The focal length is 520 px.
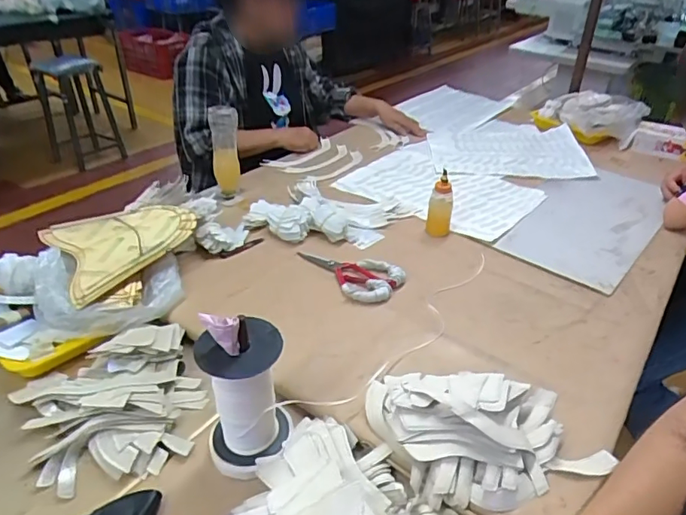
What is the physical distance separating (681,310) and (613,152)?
487mm

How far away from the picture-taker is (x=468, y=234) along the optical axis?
3.627 ft

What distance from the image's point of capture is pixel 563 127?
1527 mm

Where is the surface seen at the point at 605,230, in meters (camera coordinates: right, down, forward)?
(0.585, -0.060, 1.122)

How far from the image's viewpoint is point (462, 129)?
1635mm

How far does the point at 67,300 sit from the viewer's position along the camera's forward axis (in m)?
0.814

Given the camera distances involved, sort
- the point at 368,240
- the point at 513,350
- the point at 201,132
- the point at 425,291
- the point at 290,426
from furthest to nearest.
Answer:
the point at 201,132 > the point at 368,240 > the point at 425,291 > the point at 513,350 > the point at 290,426

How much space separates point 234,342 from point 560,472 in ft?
1.404

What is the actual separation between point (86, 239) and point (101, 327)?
0.196 m

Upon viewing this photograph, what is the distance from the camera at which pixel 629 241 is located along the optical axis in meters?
1.088

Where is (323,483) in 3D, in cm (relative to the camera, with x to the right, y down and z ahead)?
(-2.1, 25.3, 58.7)

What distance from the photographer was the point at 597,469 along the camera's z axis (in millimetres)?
630

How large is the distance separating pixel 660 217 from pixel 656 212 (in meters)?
0.019

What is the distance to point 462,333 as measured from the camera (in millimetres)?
845

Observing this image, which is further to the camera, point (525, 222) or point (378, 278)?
point (525, 222)

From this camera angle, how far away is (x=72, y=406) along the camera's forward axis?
727mm

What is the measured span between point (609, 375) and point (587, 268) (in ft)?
0.980

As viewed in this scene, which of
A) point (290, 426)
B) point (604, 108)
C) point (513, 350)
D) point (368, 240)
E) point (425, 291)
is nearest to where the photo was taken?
point (290, 426)

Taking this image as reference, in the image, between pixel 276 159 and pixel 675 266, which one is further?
pixel 276 159

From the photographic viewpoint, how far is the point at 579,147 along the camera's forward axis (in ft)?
4.720

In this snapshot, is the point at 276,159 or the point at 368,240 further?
the point at 276,159

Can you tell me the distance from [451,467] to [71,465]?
47.3cm

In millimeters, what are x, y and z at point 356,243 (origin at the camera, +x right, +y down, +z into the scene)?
(30, -29, 1067)
